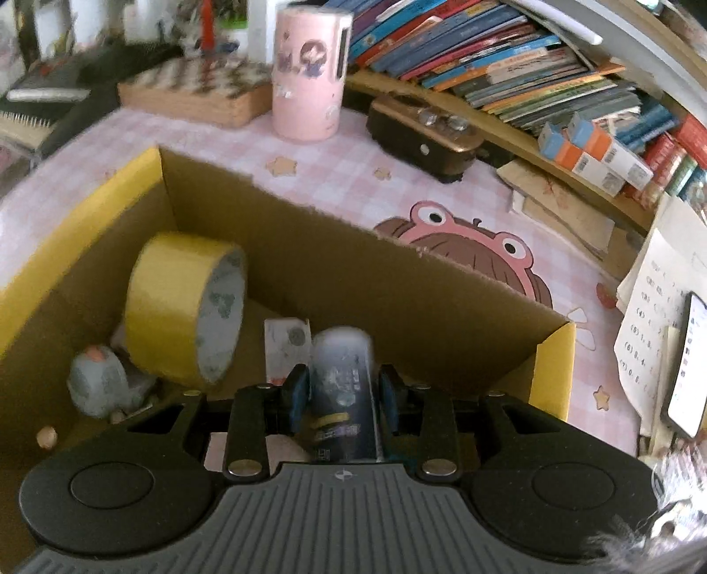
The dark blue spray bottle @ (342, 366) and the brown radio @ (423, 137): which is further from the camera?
the brown radio

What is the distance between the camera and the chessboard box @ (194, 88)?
approximately 35.7 cm

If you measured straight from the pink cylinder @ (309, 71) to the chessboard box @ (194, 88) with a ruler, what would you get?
approximately 18.5 cm

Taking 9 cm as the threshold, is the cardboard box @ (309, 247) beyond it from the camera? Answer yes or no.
yes

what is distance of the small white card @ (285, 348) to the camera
approximately 20.8 cm

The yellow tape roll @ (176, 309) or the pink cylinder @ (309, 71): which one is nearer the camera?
the yellow tape roll

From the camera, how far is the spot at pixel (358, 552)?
approximately 3.7 cm

